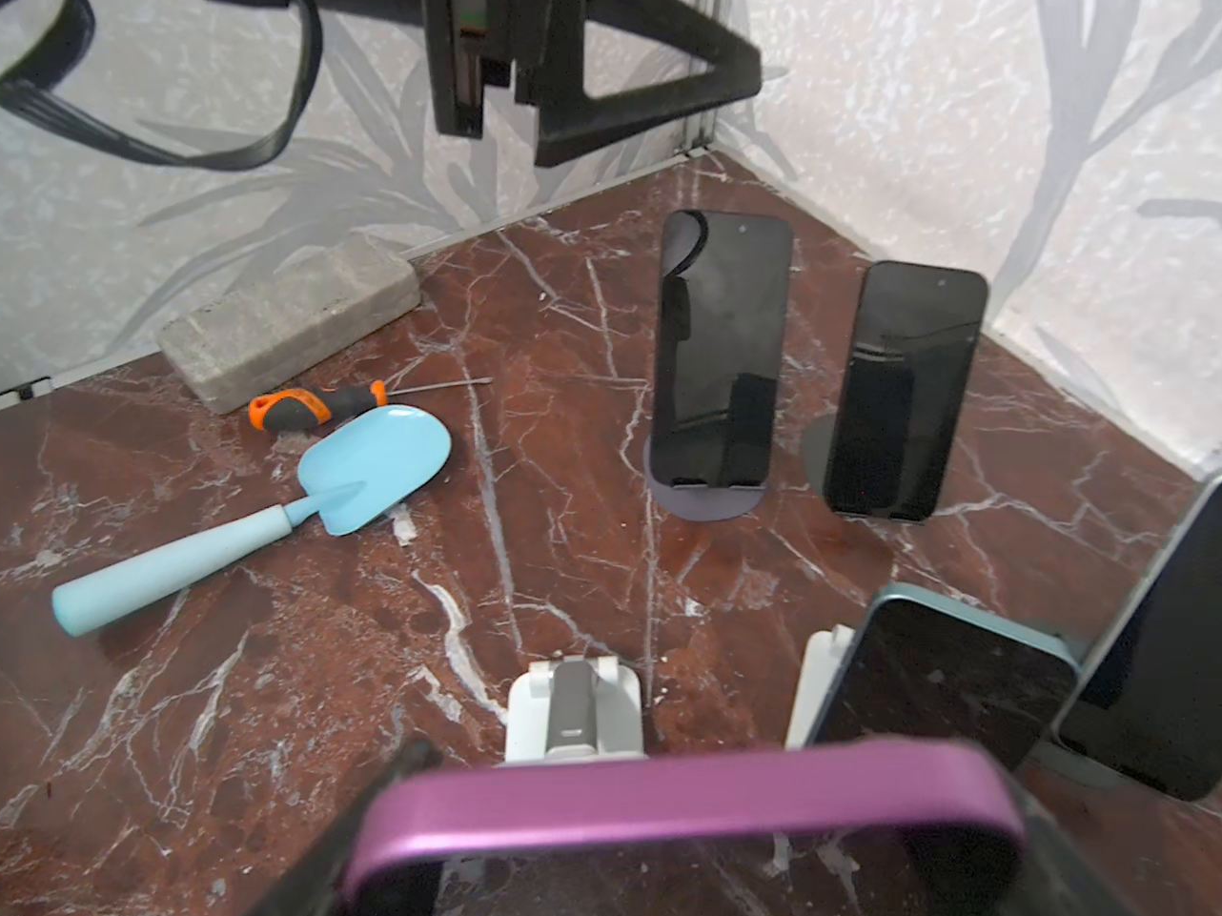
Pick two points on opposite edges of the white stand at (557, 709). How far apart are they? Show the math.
Actual size ≈ 6.7 cm
Opposite edges: (508, 712), (641, 706)
Size in pixels = √((641 − 508)² + (712 − 706)²) = 133 px
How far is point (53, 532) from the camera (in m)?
0.370
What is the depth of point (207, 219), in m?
0.512
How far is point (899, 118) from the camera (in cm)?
59.4
